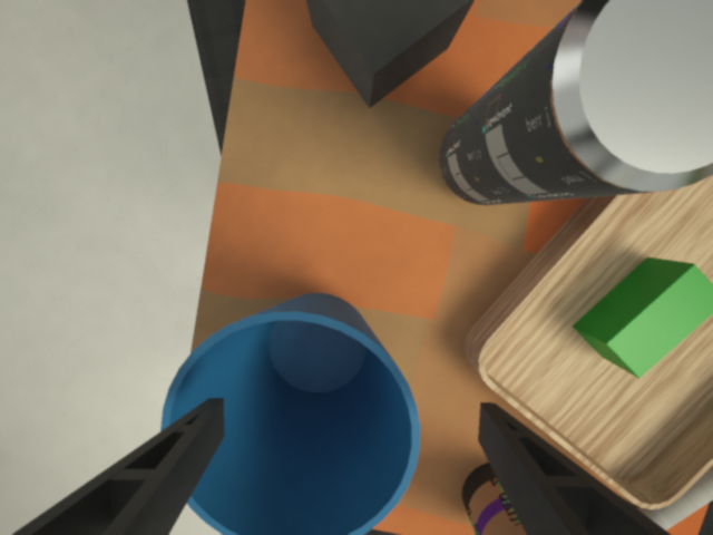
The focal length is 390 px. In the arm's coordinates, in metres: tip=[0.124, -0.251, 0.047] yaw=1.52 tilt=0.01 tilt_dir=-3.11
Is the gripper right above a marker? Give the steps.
Marker: at (685, 503)
Going straight down, the gripper lands at: (353, 324)
Gap right in the picture ~ 0.203 m
Gap up in the picture ~ -0.105 m
Picture right, in the arm's axes = (cos(yaw), sin(yaw)) = (cos(1.52), sin(1.52)) = (0.051, 0.999)
Picture up, in the arm's axes = (-sin(yaw), cos(yaw)) = (-0.999, 0.051)
Move = gap right * picture right + gap up * picture up = 0.203 * (0.051, 0.999) + (-0.105) * (-0.999, 0.051) = (0.115, 0.197) m
New position = tip + move = (0.124, -0.251) + (0.115, 0.197) = (0.239, -0.054) m
Length of the move = sqrt(0.115**2 + 0.197**2) = 0.228 m
Lined up (within 0.02 m)? 0.228 >= 0.02, so no
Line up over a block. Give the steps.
Block: at (647, 313)
Going straight down, the gripper lands at: (353, 324)
Gap right in the picture ~ 0.149 m
Gap up in the picture ~ 0.017 m
Picture right, in the arm's axes = (cos(yaw), sin(yaw)) = (cos(1.52), sin(1.52)) = (0.051, 0.999)
Picture up, in the arm's axes = (-sin(yaw), cos(yaw)) = (-0.999, 0.051)
Move = gap right * picture right + gap up * picture up = 0.149 * (0.051, 0.999) + 0.017 * (-0.999, 0.051) = (-0.009, 0.150) m
New position = tip + move = (0.124, -0.251) + (-0.009, 0.150) = (0.115, -0.101) m
Length of the move = sqrt((-0.009)**2 + 0.150**2) = 0.150 m
Lined up before moving (within 0.02 m)? 0.150 >= 0.02, so no
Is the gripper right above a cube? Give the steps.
Cube: at (386, 38)
Going straight down, the gripper lands at: (353, 324)
Gap right in the picture ~ 0.012 m
Gap up in the picture ~ 0.137 m
Picture right, in the arm's axes = (cos(yaw), sin(yaw)) = (cos(1.52), sin(1.52)) = (0.051, 0.999)
Picture up, in the arm's axes = (-sin(yaw), cos(yaw)) = (-0.999, 0.051)
Move = gap right * picture right + gap up * picture up = 0.012 * (0.051, 0.999) + 0.137 * (-0.999, 0.051) = (-0.136, 0.019) m
New position = tip + move = (0.124, -0.251) + (-0.136, 0.019) = (-0.012, -0.232) m
Length of the move = sqrt((-0.136)**2 + 0.019**2) = 0.137 m
Lined up (within 0.02 m)? 0.137 >= 0.02, so no
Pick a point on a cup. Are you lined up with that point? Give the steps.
Cup: at (300, 421)
Going straight down, the gripper lands at: (353, 324)
Gap right in the picture ~ -0.028 m
Gap up in the picture ~ -0.046 m
Picture right, in the arm's axes = (cos(yaw), sin(yaw)) = (cos(1.52), sin(1.52)) = (0.051, 0.999)
Picture up, in the arm's axes = (-sin(yaw), cos(yaw)) = (-0.999, 0.051)
Move = gap right * picture right + gap up * picture up = -0.028 * (0.051, 0.999) + (-0.046) * (-0.999, 0.051) = (0.045, -0.030) m
New position = tip + move = (0.124, -0.251) + (0.045, -0.030) = (0.169, -0.281) m
Length of the move = sqrt(0.045**2 + (-0.030)**2) = 0.054 m
Lined up (within 0.02 m)? 0.054 >= 0.02, so no
